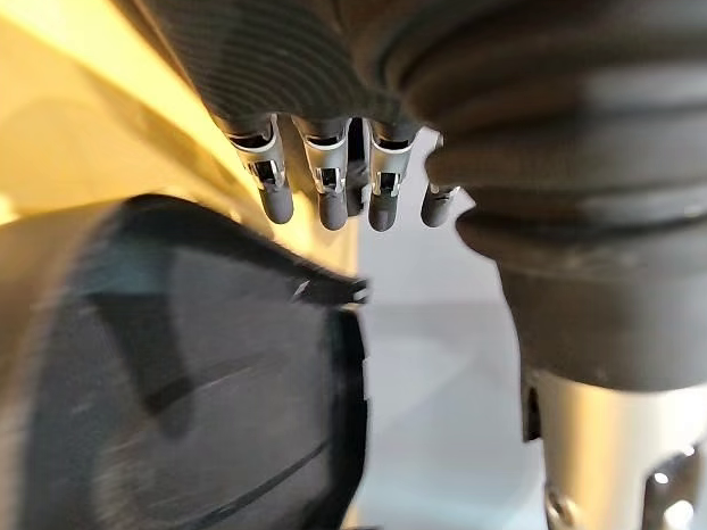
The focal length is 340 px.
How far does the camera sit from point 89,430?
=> ~11.0cm
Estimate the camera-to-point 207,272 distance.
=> ~17.1cm
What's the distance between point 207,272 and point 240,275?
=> ~2.6cm
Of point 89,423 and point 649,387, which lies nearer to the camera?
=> point 649,387
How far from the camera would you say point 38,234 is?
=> ~6.7cm
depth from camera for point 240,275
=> ~19.6cm
